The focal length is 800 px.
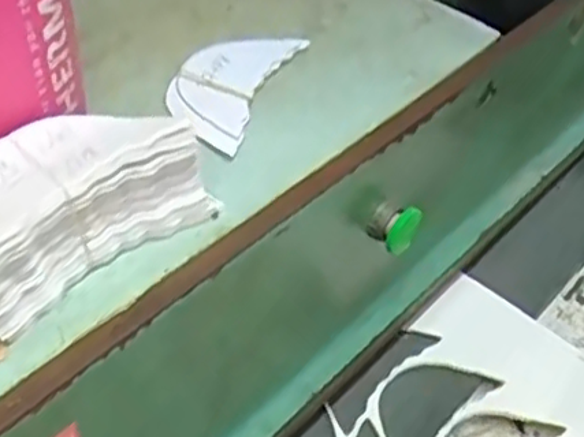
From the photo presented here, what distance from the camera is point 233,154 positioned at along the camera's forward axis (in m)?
0.541

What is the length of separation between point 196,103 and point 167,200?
129 mm

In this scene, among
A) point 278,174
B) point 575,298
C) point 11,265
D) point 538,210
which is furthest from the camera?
point 538,210

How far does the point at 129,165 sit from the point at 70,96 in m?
0.078

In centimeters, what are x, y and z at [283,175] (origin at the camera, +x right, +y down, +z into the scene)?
(-0.5, -2.8, 51.9)

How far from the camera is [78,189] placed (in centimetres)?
41.0

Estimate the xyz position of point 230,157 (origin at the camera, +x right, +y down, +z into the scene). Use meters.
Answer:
(-0.041, -0.041, 0.538)

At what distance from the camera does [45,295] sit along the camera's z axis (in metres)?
0.424

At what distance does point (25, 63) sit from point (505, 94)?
51.2cm

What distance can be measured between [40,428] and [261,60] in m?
0.330

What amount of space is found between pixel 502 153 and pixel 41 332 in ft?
1.885

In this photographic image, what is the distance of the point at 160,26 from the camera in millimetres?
670

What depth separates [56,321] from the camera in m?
0.429

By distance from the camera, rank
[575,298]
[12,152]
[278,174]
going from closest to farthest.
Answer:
[12,152] < [278,174] < [575,298]

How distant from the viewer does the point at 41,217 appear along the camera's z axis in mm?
396

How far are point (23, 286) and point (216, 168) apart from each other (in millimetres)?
167

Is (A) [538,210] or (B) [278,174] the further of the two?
(A) [538,210]

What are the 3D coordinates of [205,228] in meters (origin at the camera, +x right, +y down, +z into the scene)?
(-0.053, 0.006, 0.496)

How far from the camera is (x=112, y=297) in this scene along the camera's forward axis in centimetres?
45.1

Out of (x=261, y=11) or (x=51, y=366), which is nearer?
(x=51, y=366)

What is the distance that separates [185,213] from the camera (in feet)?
1.572

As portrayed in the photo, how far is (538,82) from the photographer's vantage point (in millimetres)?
814

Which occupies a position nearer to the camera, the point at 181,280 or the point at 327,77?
the point at 181,280
